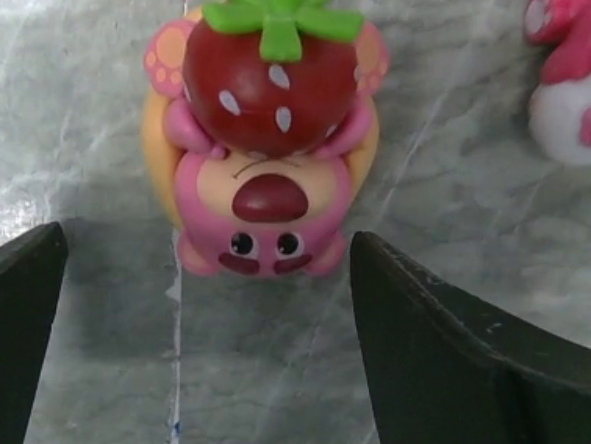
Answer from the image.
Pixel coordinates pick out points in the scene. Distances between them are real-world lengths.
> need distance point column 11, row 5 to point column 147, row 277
75 millimeters
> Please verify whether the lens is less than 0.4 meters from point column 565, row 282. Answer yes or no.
yes
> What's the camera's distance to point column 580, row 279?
176 millimeters
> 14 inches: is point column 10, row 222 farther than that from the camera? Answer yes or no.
no
